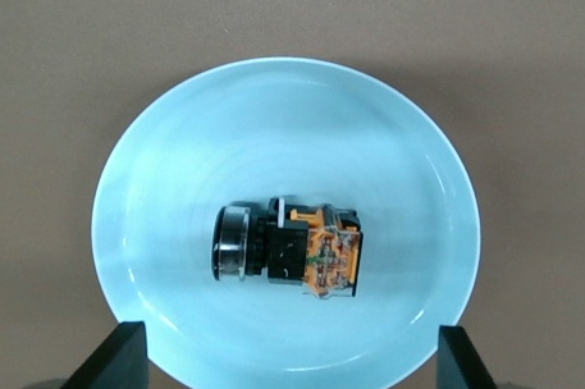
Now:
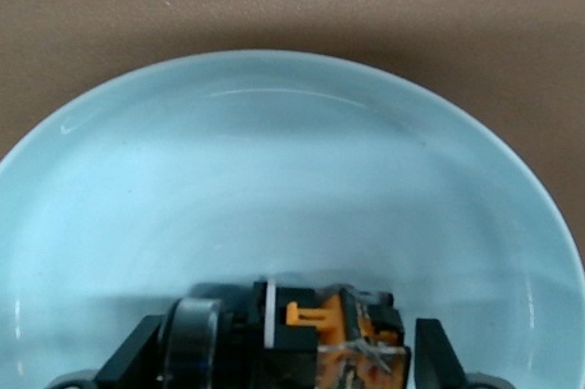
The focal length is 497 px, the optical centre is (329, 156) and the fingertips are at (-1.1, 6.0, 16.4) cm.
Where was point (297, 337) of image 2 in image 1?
[296, 224]
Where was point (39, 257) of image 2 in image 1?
[142, 187]
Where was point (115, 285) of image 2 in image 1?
[187, 204]
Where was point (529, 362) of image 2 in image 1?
[447, 263]
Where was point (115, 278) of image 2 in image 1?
[188, 199]
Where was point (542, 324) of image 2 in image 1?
[454, 239]
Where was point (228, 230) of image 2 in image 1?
[258, 169]
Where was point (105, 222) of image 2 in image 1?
[183, 163]
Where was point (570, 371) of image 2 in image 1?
[469, 265]
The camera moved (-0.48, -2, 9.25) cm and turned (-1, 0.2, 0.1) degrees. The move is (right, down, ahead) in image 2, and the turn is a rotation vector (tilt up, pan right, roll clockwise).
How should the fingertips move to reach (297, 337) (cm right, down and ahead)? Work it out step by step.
Match in image 1: (296, 224)
Lens distortion: small
Corrected for the turn = (296, 224) rotated by (1, -0.2, -0.1) degrees = (294, 215)
Parallax in y = 215 - 337 = -122 px
Pixels from centre = 215 - 156 = 59 px
Depth = (focal length * move down - pixels from centre * move ahead) / parallax = (497 * (-2) - 59 * 9.25) / (-122) = (-994 - 545.75) / (-122) = -1539.75 / (-122) = 12.6 cm
Right of the camera = (x - centre x) * depth / focal length = (297 - 329) * 12.6 / 497 = -0.8 cm
Down from the camera = (y - centre y) * depth / focal length = (337 - 156) * 12.6 / 497 = 4.6 cm
From the fingertips = (right, down, depth) - fingertips = (-0.8, 4.6, 12.6) - (-1.1, 6.0, 16.4) = (0.3, -1.4, -3.8) cm
Would the fingertips close on that exact spot? no
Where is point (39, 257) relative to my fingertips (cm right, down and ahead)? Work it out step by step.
Match in image 1: (142, 187)
Lens distortion: small
Corrected for the turn = (142, 187) rotated by (1, -0.2, -0.1) degrees = (140, 179)
Parallax in x = 140 - 39 = 101 px
Pixels from centre = 140 - 329 = -189 px
Depth = (focal length * move right - pixels from centre * move ahead) / parallax = (497 * (-0.48) - (-189) * 9.25) / 101 = (-238.56 - (-1748.25)) / 101 = 1509.69 / 101 = 14.9 cm
Right of the camera ≈ -8.8 cm
Down from the camera ≈ 3.1 cm
From the fingertips = (right, down, depth) - fingertips = (-8.8, 3.1, 14.9) - (-1.1, 6.0, 16.4) = (-7.7, -2.9, -1.5) cm
Would the fingertips close on that exact spot? no
